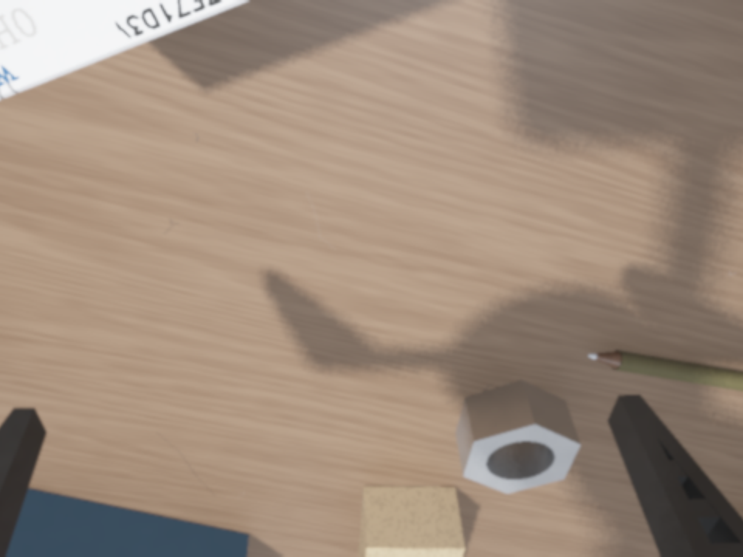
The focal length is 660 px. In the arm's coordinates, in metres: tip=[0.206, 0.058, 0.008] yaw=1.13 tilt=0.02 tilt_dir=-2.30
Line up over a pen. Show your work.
Pen: pixel (705, 375)
Going straight down, the gripper lands at: (325, 167)
Error right in the picture ≈ 0.133 m
Error up in the picture ≈ -0.082 m
Picture right, in the arm's axes = (cos(yaw), sin(yaw)) = (cos(1.13), sin(1.13)) = (0.427, 0.904)
Picture up, in the arm's axes = (-sin(yaw), cos(yaw)) = (-0.904, 0.427)
Move = error right · picture right + error up · picture up = 0.133 · (0.427, 0.904) + (-0.082) · (-0.904, 0.427) = (0.131, 0.085) m
Target = tip + move = (0.206, 0.058) + (0.131, 0.085) = (0.337, 0.143) m
Distance to move = √(0.131² + 0.085²) = 0.156 m
Lined up before moving (within 0.02 m)? 0.156 ≥ 0.02, so no
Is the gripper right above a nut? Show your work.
Nut: pixel (514, 423)
Going straight down, the gripper lands at: (325, 167)
Error right in the picture ≈ 0.065 m
Error up in the picture ≈ -0.094 m
Picture right, in the arm's axes = (cos(yaw), sin(yaw)) = (cos(1.13), sin(1.13)) = (0.427, 0.904)
Picture up, in the arm's axes = (-sin(yaw), cos(yaw)) = (-0.904, 0.427)
Move = error right · picture right + error up · picture up = 0.065 · (0.427, 0.904) + (-0.094) · (-0.904, 0.427) = (0.113, 0.019) m
Target = tip + move = (0.206, 0.058) + (0.113, 0.019) = (0.319, 0.077) m
Distance to move = √(0.113² + 0.019²) = 0.115 m
Lined up (within 0.02 m)? 0.115 ≥ 0.02, so no
